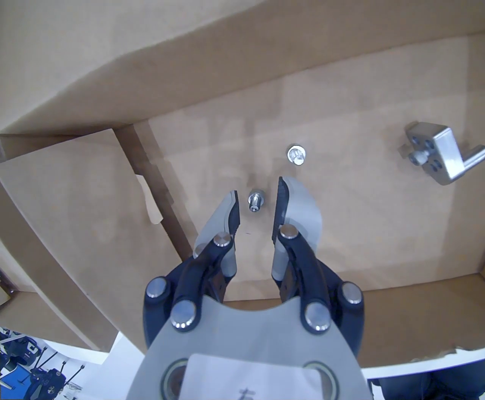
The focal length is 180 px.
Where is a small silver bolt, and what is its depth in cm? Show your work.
Location: (254, 200)
Edges: (256, 189), (256, 212)
Size in pixels = 212 − 189 = 23 px
Real size ≈ 1.8 cm
Distance = focal length × real size ÷ size in pixels = 180 × 1.8 ÷ 23 = 14.1 cm
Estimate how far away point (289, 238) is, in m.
0.087
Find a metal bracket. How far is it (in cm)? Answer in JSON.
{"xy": [435, 154], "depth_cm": 10.0}
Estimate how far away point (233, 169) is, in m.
0.136
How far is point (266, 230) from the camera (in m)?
0.156
